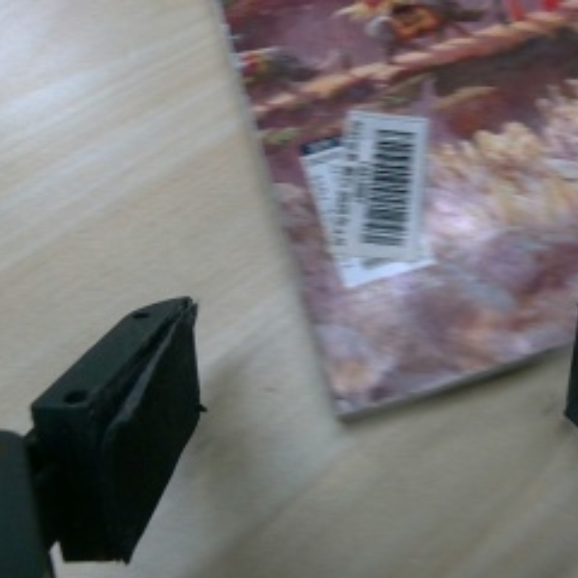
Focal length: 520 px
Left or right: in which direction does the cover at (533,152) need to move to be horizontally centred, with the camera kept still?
left
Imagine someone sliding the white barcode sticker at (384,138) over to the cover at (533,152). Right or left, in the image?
right
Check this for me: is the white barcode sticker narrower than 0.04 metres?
yes
